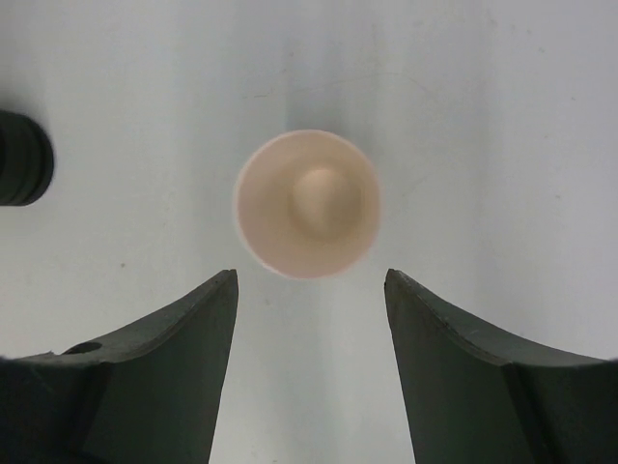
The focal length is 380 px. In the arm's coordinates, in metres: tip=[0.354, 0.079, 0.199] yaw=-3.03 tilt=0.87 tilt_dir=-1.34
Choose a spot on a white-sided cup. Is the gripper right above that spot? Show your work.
White-sided cup: pixel (307, 195)
Going straight down, the gripper lands at: (335, 254)
Error right in the image ≈ -0.030 m
Error up in the image ≈ 0.046 m
Image right, in the arm's axes = (cos(yaw), sin(yaw)) = (cos(-3.03), sin(-3.03)) = (-0.994, -0.111)
Image up, in the arm's axes = (-sin(yaw), cos(yaw)) = (0.111, -0.994)
Move = error right × image right + error up × image up = -0.030 × (-0.994, -0.111) + 0.046 × (0.111, -0.994) = (0.035, -0.042) m
Goal = tip + move = (0.354, 0.079) + (0.035, -0.042) = (0.389, 0.037) m
Distance to move = √(0.035² + (-0.042)²) = 0.055 m
Lined up (within 0.02 m)? 0.055 ≥ 0.02, so no
